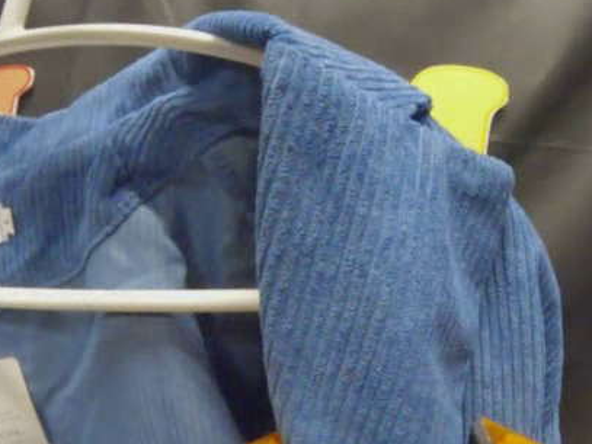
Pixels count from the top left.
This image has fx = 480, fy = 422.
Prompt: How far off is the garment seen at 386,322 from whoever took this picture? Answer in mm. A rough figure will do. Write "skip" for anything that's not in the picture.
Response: 109

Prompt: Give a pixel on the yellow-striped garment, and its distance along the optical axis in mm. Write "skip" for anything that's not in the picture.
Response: skip

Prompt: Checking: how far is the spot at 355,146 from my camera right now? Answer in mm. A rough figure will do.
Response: 114

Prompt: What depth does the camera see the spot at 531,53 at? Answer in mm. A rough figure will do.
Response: 539

